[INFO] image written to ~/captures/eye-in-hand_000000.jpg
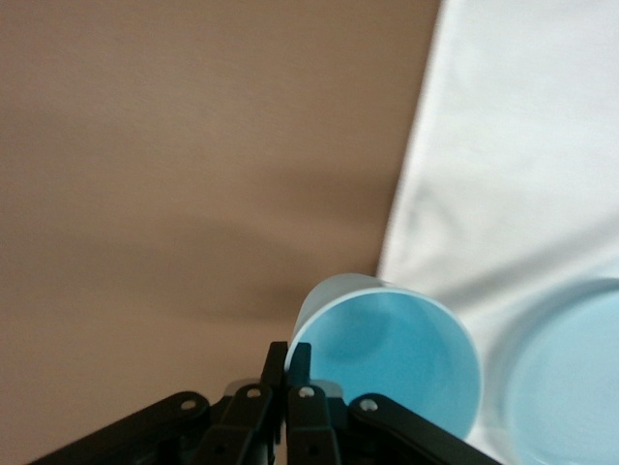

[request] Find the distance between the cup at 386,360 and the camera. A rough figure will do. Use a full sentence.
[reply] Looking through the camera, the cup at 386,360 is about 0.21 metres away.
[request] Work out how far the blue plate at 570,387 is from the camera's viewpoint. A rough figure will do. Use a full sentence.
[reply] From the lens, the blue plate at 570,387 is about 0.29 metres away.
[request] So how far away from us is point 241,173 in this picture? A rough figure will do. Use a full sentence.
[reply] The picture puts point 241,173 at a depth of 0.26 metres.
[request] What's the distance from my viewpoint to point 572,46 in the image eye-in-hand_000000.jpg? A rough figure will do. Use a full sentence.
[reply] The camera sees point 572,46 in the image eye-in-hand_000000.jpg at a depth of 0.24 metres.
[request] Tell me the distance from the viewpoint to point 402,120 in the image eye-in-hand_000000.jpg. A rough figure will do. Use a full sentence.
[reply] The estimated depth of point 402,120 in the image eye-in-hand_000000.jpg from the camera is 0.25 metres.
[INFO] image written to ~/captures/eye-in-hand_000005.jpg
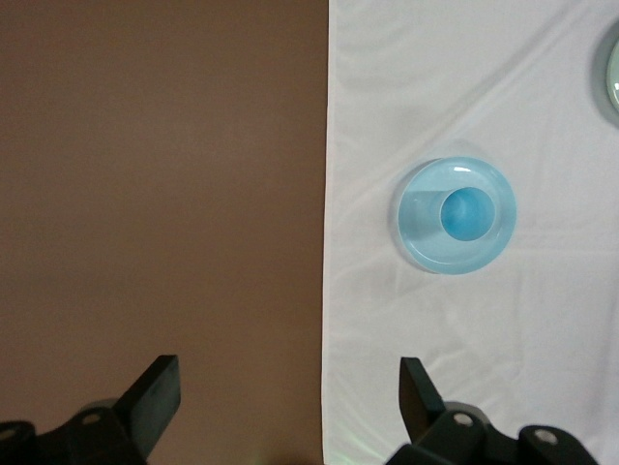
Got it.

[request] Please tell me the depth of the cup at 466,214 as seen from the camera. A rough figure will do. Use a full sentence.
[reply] The camera is separated from the cup at 466,214 by 0.58 metres.
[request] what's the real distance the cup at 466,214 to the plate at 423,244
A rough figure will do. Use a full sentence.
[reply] The Euclidean distance from the cup at 466,214 to the plate at 423,244 measures 0.08 metres.
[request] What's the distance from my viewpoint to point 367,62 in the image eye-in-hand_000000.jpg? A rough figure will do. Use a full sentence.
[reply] Point 367,62 in the image eye-in-hand_000000.jpg has a depth from the camera of 0.24 metres.
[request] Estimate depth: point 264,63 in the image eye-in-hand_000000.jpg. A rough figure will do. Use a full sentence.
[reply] As far as I can tell, point 264,63 in the image eye-in-hand_000000.jpg is 0.24 metres from the camera.
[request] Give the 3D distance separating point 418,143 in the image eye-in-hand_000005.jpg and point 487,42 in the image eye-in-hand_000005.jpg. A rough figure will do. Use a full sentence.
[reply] From point 418,143 in the image eye-in-hand_000005.jpg to point 487,42 in the image eye-in-hand_000005.jpg it is 0.17 metres.
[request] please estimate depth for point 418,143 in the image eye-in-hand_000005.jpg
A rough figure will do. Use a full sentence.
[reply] Relative to the camera, point 418,143 in the image eye-in-hand_000005.jpg sits at a depth of 0.57 metres.
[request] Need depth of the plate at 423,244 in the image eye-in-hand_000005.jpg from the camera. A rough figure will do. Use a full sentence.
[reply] The depth of the plate at 423,244 in the image eye-in-hand_000005.jpg is 0.60 metres.
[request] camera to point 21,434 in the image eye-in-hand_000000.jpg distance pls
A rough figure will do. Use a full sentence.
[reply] Along the camera's viewing axis, point 21,434 in the image eye-in-hand_000000.jpg is 0.30 metres out.
